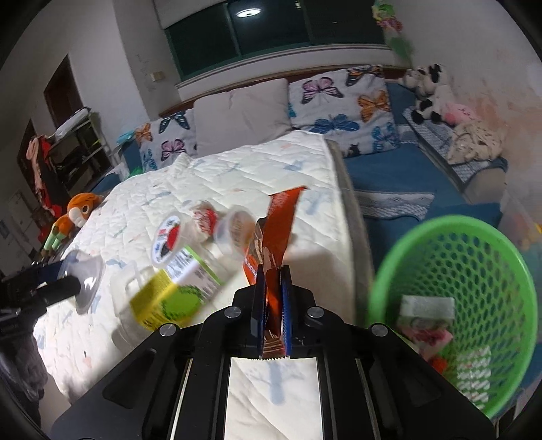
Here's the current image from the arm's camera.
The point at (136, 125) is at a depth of 136.4 centimetres.
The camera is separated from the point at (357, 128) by 93.1 centimetres.
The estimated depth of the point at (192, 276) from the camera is 19.5 centimetres.
